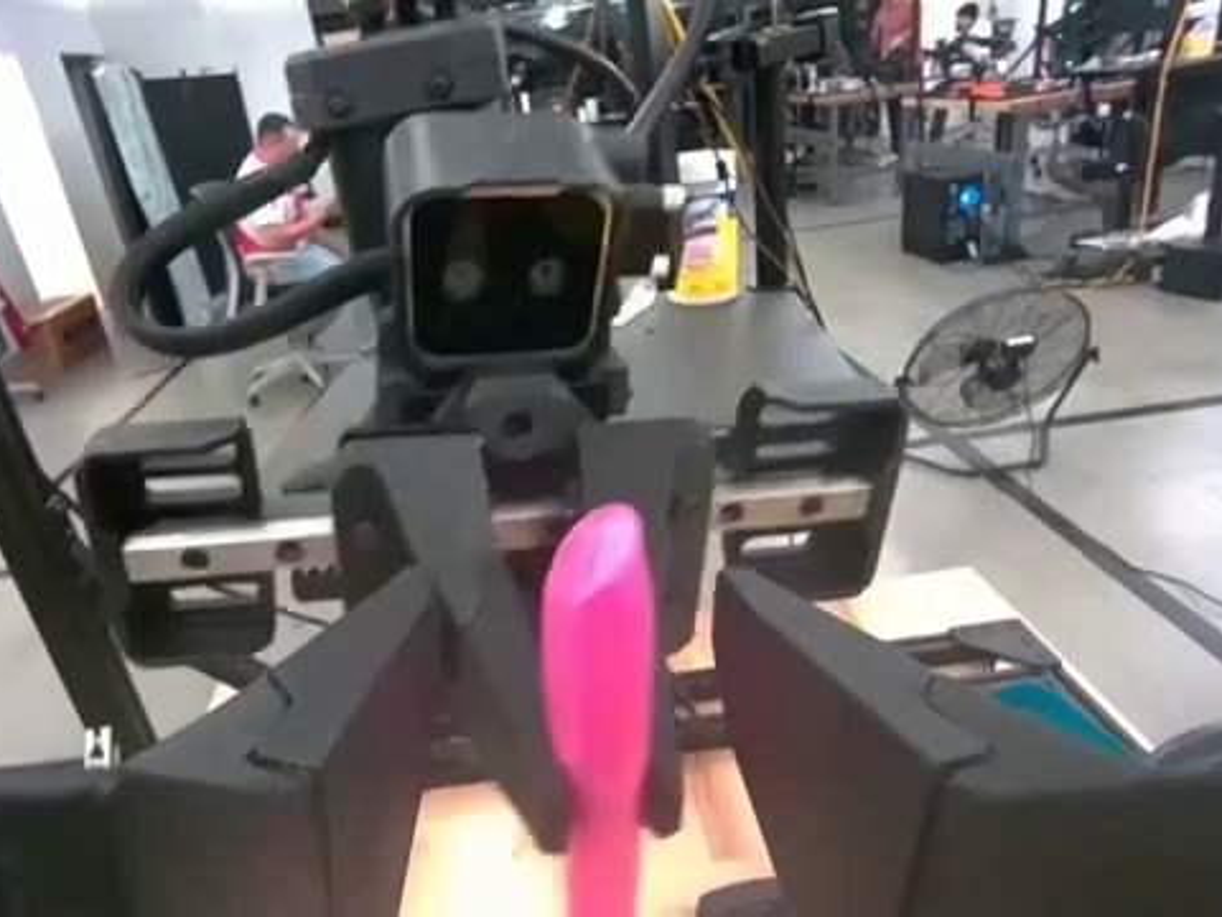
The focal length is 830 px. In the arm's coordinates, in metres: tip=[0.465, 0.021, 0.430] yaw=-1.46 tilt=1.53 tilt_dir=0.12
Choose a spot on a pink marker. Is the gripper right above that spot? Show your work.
Pink marker: pixel (599, 622)
Spot straight below the gripper: (581, 603)
Offset right in the image ≈ 0.002 m
Offset up in the image ≈ -0.004 m
Image right, in the arm's axes = (cos(yaw), sin(yaw)) = (cos(-1.46), sin(-1.46)) = (0.111, -0.994)
Image up, in the arm's axes = (-sin(yaw), cos(yaw)) = (0.994, 0.111)
Move = offset right · image right + offset up · image up = 0.002 · (0.111, -0.994) + (-0.004) · (0.994, 0.111) = (-0.004, -0.002) m
Goal = tip + move = (0.465, 0.021) + (-0.004, -0.002) = (0.461, 0.019) m
Length of the move = √((-0.004)² + (-0.002)²) = 0.004 m
Lined up (within 0.02 m)? 0.004 < 0.02, so yes
